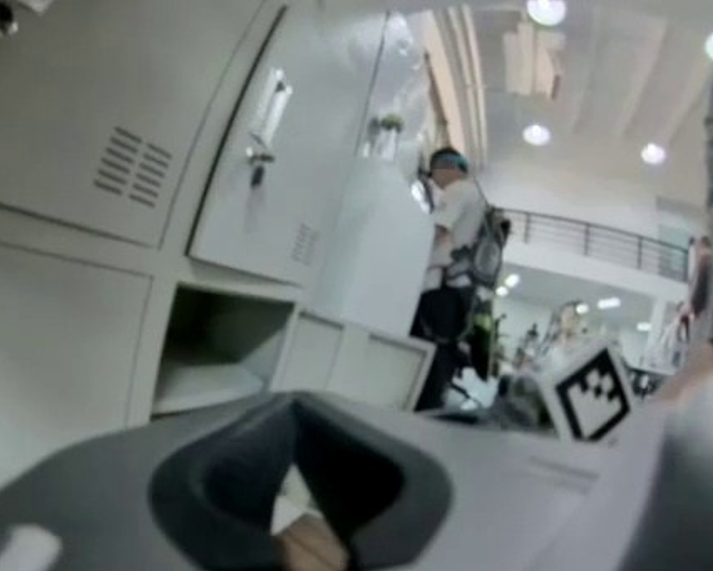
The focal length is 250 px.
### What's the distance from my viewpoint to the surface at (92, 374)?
17 centimetres.

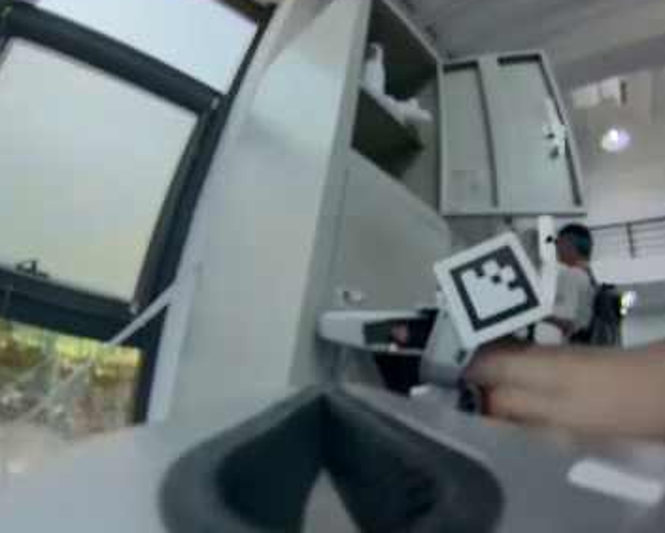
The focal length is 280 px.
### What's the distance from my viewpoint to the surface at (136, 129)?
80 centimetres.

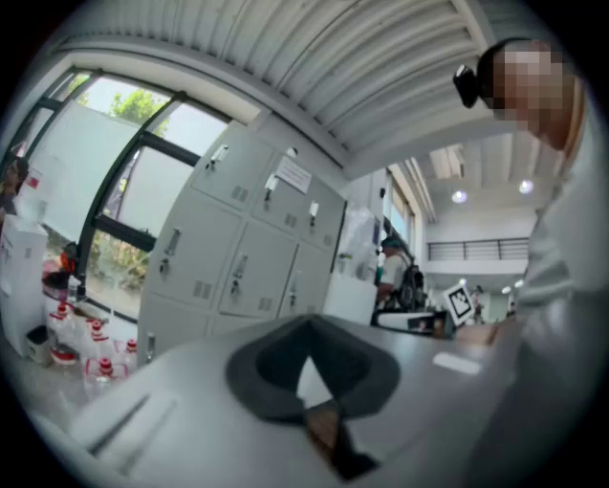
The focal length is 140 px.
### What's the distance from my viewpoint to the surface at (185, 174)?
104 centimetres.

